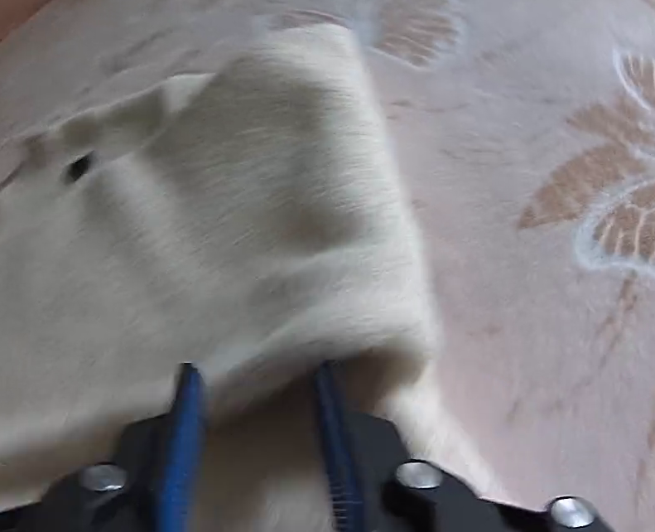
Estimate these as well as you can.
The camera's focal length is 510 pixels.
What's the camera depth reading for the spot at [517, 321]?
~15.3 cm
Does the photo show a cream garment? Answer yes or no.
Yes
